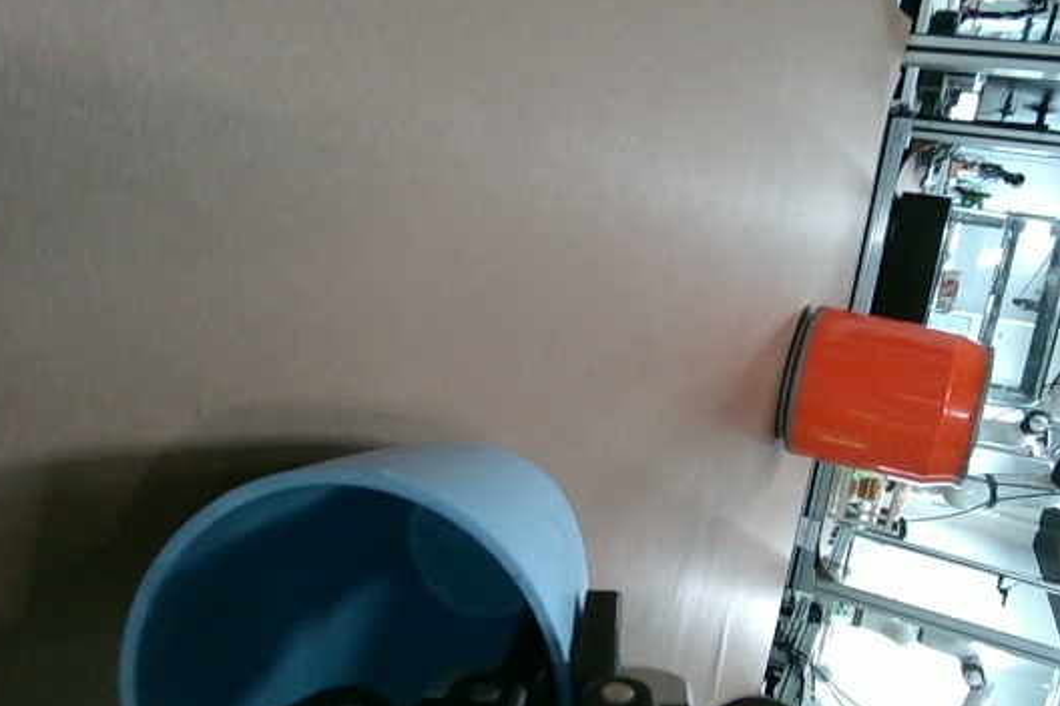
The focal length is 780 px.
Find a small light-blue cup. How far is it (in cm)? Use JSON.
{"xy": [384, 572], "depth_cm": 21.7}
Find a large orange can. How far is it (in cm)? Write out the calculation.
Location: (880, 396)
Endpoints: (866, 468), (899, 321)
Span in pixels = √((899 − 866)² + (468 − 321)²) = 151 px
True span ≈ 16.7 cm
Distance from the camera = focal length × true span ÷ span in pixels = 780 × 16.7 ÷ 151 = 86.3 cm
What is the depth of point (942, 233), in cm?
176.7
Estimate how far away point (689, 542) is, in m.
0.604
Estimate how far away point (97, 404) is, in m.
0.136
